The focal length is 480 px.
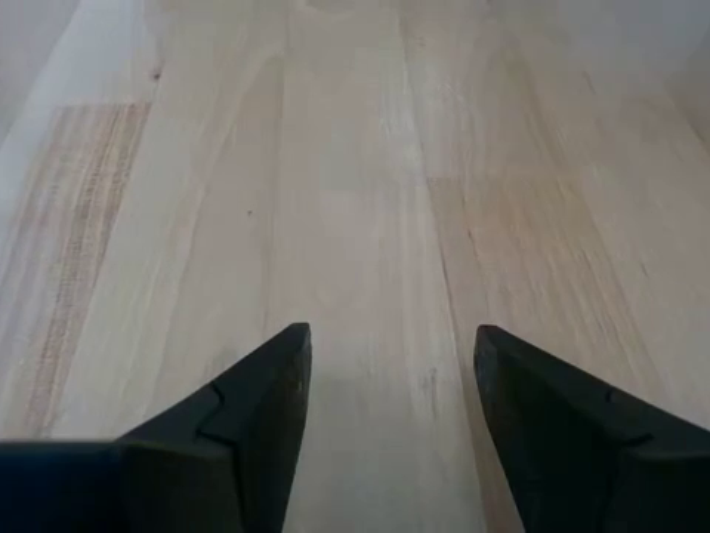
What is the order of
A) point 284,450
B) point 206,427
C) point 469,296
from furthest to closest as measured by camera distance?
1. point 469,296
2. point 284,450
3. point 206,427

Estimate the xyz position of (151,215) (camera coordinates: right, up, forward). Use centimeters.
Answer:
(-6.0, 1.5, 14.3)

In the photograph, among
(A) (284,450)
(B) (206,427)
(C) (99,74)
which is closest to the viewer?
(B) (206,427)

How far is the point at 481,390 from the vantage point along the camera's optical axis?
0.104m

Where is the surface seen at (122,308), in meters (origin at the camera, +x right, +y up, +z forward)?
(-0.060, -0.011, 0.125)

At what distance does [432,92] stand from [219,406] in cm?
14.3

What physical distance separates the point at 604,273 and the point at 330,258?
74mm

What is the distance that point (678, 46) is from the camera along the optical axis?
191 mm

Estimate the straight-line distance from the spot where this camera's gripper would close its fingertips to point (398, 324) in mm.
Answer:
13

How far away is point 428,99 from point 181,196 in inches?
3.59

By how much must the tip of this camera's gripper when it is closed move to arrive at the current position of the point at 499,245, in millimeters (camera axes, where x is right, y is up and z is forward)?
(30, 24, 27)

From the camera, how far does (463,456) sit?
10.4 cm

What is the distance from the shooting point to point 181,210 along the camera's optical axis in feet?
0.472

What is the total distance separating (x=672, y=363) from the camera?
0.115 meters

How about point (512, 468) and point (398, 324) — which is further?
point (398, 324)

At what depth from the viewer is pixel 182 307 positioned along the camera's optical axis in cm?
12.5

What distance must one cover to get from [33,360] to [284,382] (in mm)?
76

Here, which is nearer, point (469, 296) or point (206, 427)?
point (206, 427)

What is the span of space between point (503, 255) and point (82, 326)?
11.3 centimetres

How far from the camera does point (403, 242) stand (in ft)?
0.449

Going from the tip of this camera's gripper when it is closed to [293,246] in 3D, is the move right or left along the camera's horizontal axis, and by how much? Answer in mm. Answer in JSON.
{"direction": "left", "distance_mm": 28}

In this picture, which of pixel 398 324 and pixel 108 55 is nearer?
pixel 398 324

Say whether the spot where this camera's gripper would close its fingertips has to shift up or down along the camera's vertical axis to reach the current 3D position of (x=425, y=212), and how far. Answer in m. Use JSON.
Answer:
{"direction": "up", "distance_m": 0.034}

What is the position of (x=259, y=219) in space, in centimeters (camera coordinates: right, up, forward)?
(-2.8, 1.4, 14.1)

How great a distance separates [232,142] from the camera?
0.525ft

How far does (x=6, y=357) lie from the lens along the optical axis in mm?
117

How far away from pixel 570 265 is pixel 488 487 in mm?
64
